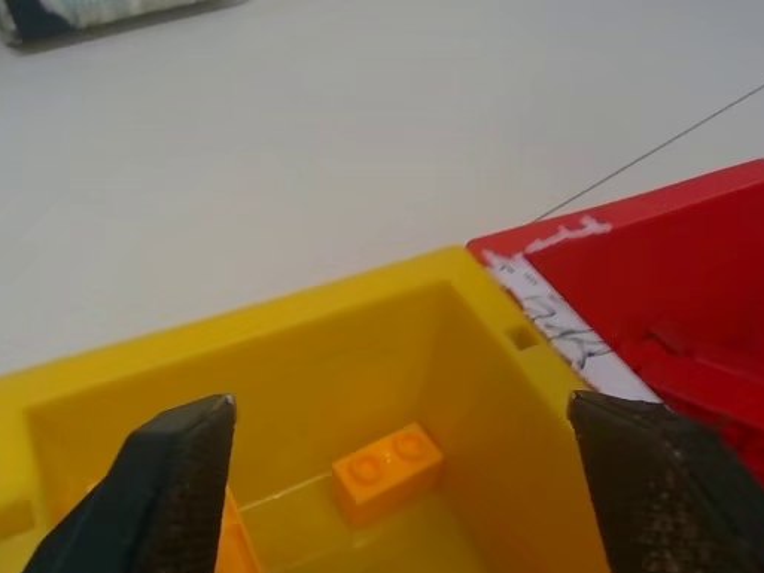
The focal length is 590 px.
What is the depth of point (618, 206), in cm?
16.7
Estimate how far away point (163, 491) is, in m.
0.068
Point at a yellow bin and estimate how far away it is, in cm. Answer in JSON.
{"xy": [253, 343], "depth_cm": 13.1}
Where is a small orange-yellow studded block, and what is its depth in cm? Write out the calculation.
Location: (389, 471)
Endpoints: (338, 498), (438, 448)
Size in pixels = √((438 − 338)² + (498 − 448)²) = 112 px
Physical size ≈ 3.4 cm
Distance from the camera = focal length × physical size / size in pixels = 590 × 3.4 / 112 = 17.9 cm
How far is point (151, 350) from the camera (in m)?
0.126
